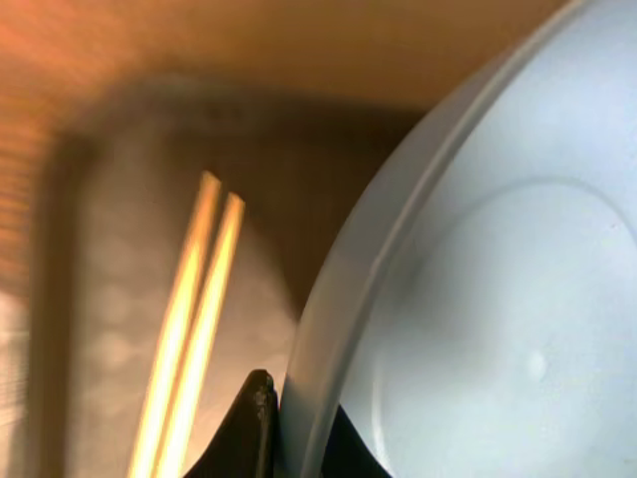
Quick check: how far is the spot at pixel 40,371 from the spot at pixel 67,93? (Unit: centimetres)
10.0 cm.
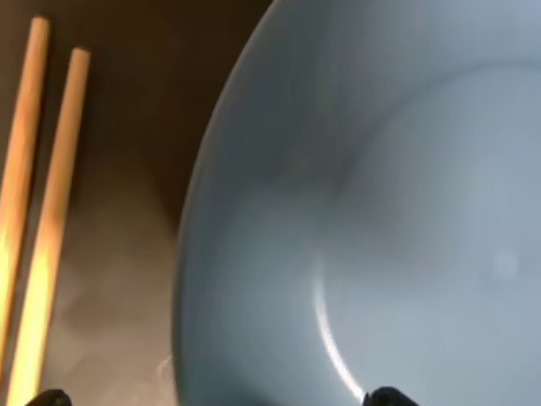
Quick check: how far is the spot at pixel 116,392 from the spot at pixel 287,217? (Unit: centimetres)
6.7 cm.
